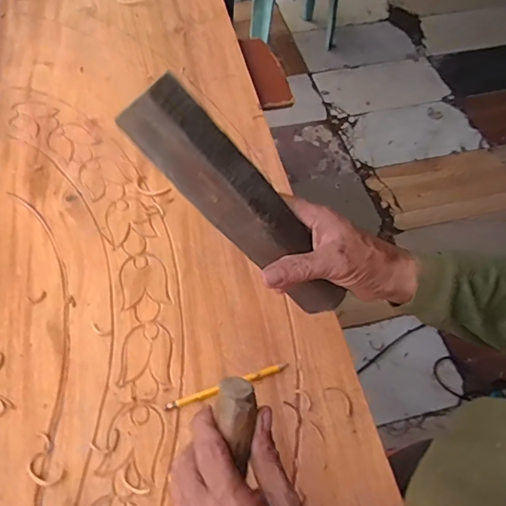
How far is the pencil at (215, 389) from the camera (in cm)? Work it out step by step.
Edge pixels: (164, 409), (287, 365)
Real size parallel to the image plane ≈ 14.8 cm
Apparent size = √((287 - 164)² + (409 - 365)²) = 131 px
Focal length ≈ 470 px
Distance from the camera = focal length · real size / apparent size = 470 · 14.8 / 131 = 53.1 cm
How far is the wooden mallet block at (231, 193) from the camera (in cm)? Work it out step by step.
Edge pixels: (140, 94), (338, 306)
Real size parallel to the image plane ≈ 26.2 cm
Apparent size = √((338 - 140)² + (306 - 94)²) = 290 px
Distance from the camera = focal length · real size / apparent size = 470 · 26.2 / 290 = 42.5 cm
